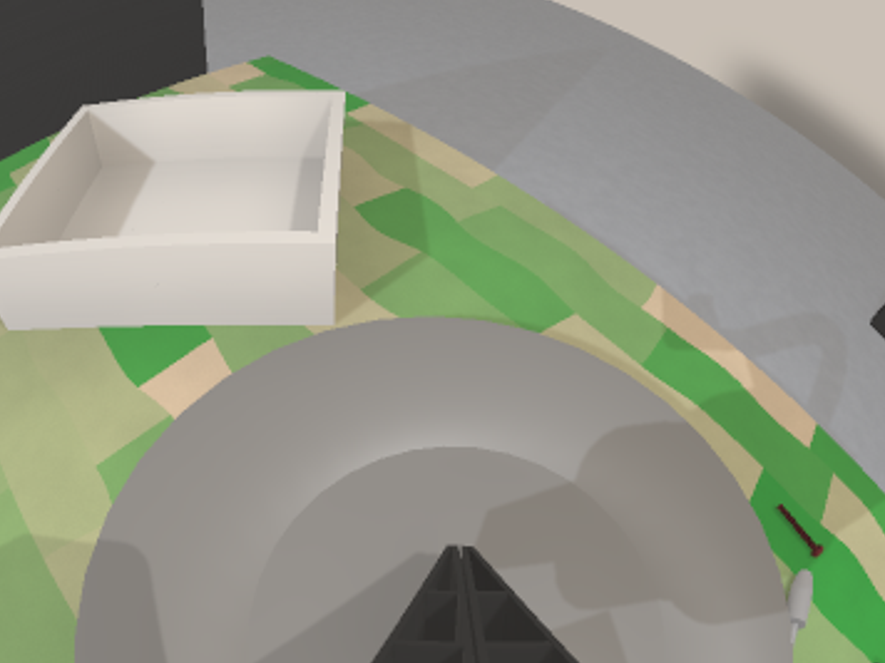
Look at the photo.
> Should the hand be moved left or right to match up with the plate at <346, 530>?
Left.
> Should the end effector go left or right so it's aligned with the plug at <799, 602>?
Right.
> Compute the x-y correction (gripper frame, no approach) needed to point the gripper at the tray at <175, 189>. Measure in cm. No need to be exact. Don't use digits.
Thirteen centimetres left and thirteen centimetres up.
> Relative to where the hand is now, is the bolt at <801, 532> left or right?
Right.
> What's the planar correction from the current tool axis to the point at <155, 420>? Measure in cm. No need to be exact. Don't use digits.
Ten centimetres left and three centimetres up.
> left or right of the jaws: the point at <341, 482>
Left.
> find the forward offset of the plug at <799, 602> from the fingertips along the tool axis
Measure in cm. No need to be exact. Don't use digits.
One centimetre.
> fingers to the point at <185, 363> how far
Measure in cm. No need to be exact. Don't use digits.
Twelve centimetres.
